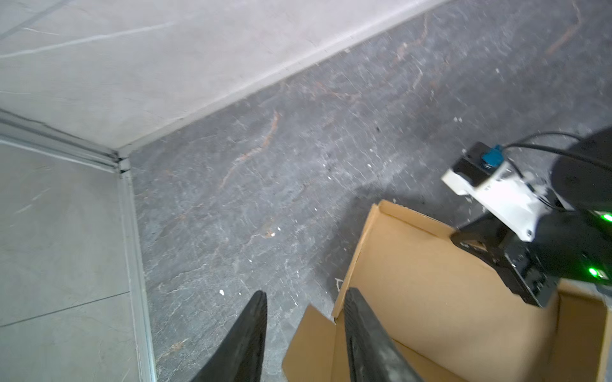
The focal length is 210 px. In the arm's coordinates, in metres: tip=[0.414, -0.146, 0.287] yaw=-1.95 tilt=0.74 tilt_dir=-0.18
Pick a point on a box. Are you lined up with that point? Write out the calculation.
Box: pixel (430, 298)
Spot straight below the gripper: (334, 258)
Error right in the image ~ 0.138 m
Error up in the image ~ -0.052 m
Image right, in the arm's axes = (cos(yaw), sin(yaw)) = (cos(-1.95), sin(-1.95)) = (-0.370, -0.929)
Image up, in the arm's axes = (-sin(yaw), cos(yaw)) = (0.929, -0.370)
Move = error right * image right + error up * image up = 0.138 * (-0.370, -0.929) + (-0.052) * (0.929, -0.370) = (-0.099, -0.109) m
New position = tip + move = (0.414, -0.146) + (-0.099, -0.109) = (0.315, -0.255) m
Distance to move = sqrt((-0.099)**2 + (-0.109)**2) = 0.147 m
Lined up (within 0.02 m)? 0.147 >= 0.02, so no
